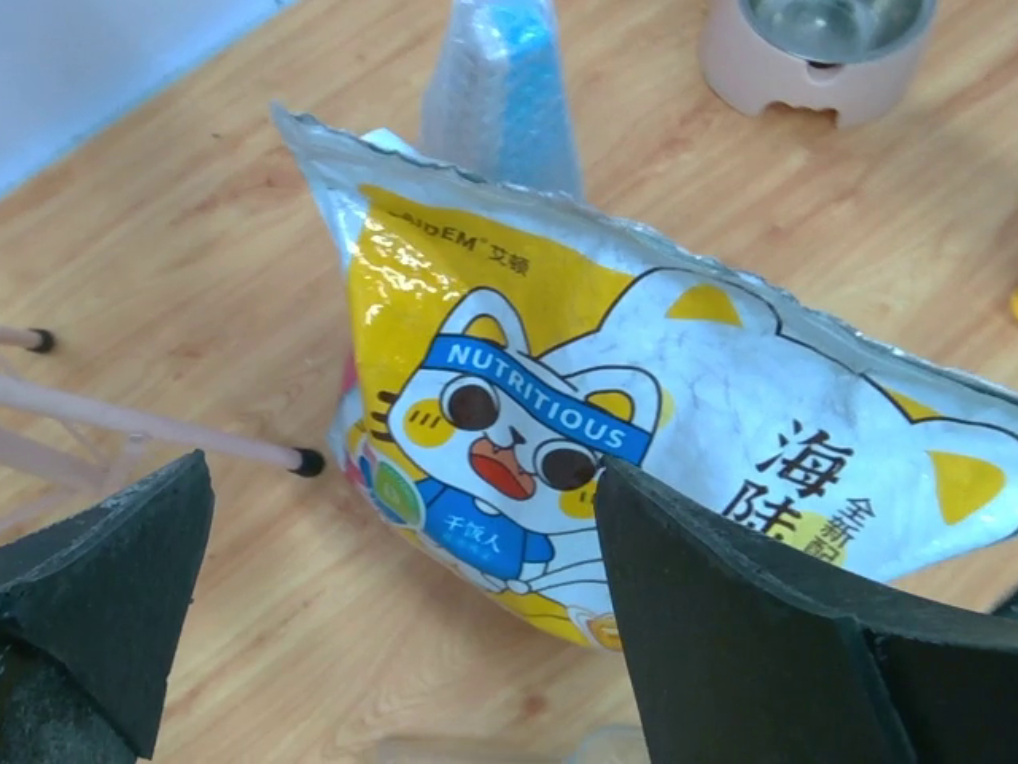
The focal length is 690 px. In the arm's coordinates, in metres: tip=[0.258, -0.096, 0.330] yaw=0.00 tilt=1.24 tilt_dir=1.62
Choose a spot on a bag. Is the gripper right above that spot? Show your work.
Bag: pixel (567, 343)
Where the gripper would land: (465, 563)
Gap right in the picture ≈ 0.045 m
Gap up in the picture ≈ 0.067 m
Picture right, in the arm's axes = (cos(yaw), sin(yaw)) = (cos(0.00), sin(0.00)) = (1.000, 0.000)
Picture up, in the arm's axes = (-sin(yaw), cos(yaw)) = (0.000, 1.000)
Move = gap right · picture right + gap up · picture up = 0.045 · (1.000, 0.000) + 0.067 · (0.000, 1.000) = (0.045, 0.067) m
Target = tip + move = (0.258, -0.096) + (0.045, 0.067) = (0.303, -0.029) m
Distance to move = √(0.045² + 0.067²) = 0.081 m
Lined up (within 0.02 m)? 0.081 ≥ 0.02, so no
